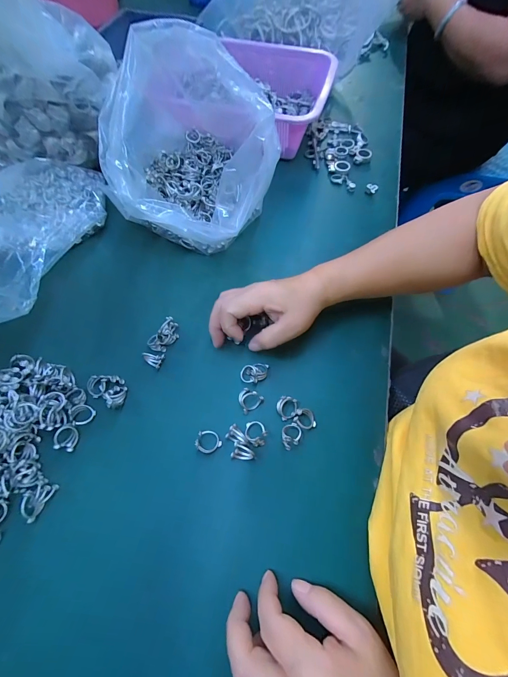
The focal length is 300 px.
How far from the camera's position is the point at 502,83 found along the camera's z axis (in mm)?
586

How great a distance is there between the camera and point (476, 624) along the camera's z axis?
133 millimetres

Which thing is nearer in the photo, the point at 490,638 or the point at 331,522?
the point at 490,638

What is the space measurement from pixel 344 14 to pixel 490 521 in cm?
91.8

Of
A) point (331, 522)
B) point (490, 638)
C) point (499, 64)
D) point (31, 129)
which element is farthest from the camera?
point (499, 64)

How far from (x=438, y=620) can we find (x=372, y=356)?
0.762 ft

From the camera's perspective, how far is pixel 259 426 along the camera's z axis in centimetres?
30.3

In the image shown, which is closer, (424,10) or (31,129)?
(31,129)

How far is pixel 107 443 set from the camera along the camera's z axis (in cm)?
30.2

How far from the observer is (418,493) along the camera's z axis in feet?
0.620

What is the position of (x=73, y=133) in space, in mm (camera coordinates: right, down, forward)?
(-253, -288, 418)

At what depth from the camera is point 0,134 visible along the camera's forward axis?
386 mm

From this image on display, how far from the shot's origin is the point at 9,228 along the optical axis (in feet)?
1.253

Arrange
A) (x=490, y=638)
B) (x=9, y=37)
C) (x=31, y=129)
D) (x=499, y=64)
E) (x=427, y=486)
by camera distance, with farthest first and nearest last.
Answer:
1. (x=499, y=64)
2. (x=31, y=129)
3. (x=9, y=37)
4. (x=427, y=486)
5. (x=490, y=638)

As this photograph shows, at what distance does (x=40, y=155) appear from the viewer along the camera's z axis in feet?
1.363

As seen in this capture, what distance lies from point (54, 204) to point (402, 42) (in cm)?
78.5

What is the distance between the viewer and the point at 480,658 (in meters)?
0.125

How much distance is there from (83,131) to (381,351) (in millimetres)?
505

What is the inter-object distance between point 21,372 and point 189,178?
12.50 inches

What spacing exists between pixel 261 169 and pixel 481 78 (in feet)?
1.905

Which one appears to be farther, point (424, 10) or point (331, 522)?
point (424, 10)

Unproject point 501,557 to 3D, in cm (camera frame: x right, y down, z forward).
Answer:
(11.7, 10.4, 14.0)

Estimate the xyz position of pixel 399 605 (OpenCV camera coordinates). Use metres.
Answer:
(0.082, 0.151, 0.168)
